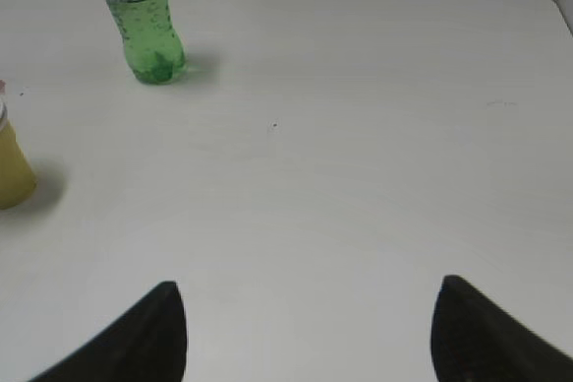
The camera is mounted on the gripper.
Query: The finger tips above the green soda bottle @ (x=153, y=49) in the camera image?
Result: no
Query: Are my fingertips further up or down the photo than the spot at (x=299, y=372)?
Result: up
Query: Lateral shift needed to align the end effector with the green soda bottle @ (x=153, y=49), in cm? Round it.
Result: 15cm left
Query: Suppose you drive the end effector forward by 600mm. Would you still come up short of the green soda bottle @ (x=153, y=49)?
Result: no
